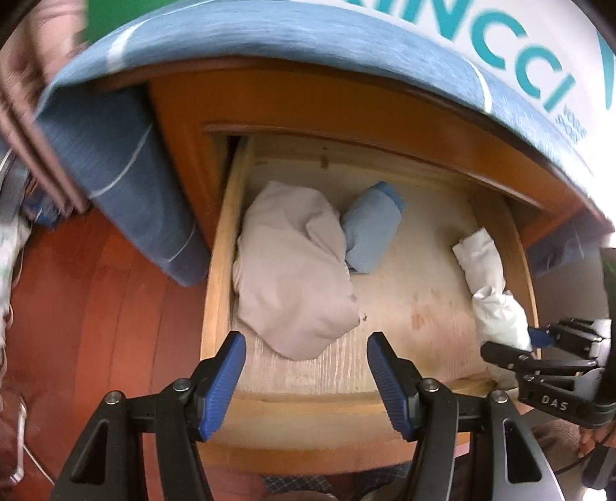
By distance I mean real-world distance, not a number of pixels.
What's the as-the-crow-flies distance from the spot at (444, 402) to the spot at (451, 191)? Roughly is fine. Write numbers in words.
three hundred eighty millimetres
What's the as-the-crow-flies distance from the spot at (114, 305) to the spot at (218, 412)? Roughly is fine. Write numbers in words.
five hundred sixty-one millimetres
What's the as-the-crow-flies distance from the spot at (283, 95) to the spot at (255, 460)? Roughly is fine. Write numbers in words.
one hundred ninety-two millimetres
How far back from the lens is the spot at (444, 402)? Roughly is fine. Write numbers in words.
sixty-one millimetres
